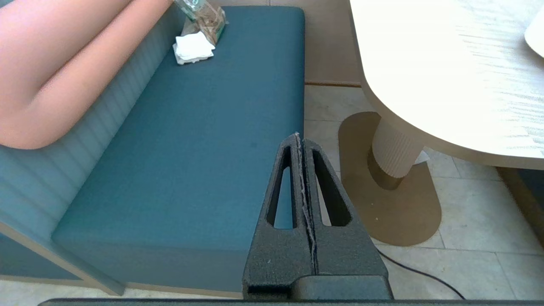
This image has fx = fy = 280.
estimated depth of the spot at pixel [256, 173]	26.1 in.
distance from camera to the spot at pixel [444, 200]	44.6 in.
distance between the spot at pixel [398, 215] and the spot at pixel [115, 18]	43.5 in.
